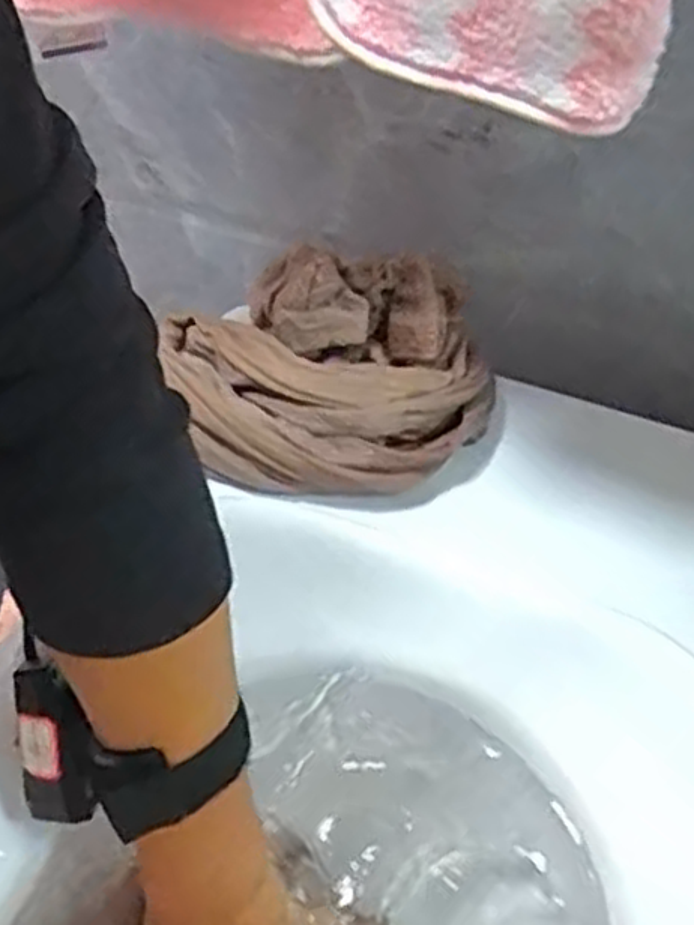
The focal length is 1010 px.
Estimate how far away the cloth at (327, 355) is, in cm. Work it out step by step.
Endpoints: (164, 376), (493, 376)
Actual size ≈ 19.0 cm
Size in the image = 493 − 164 = 329 px
Depth = focal length × actual size ÷ size in the image = 1010 × 19.0 ÷ 329 = 58.3 cm
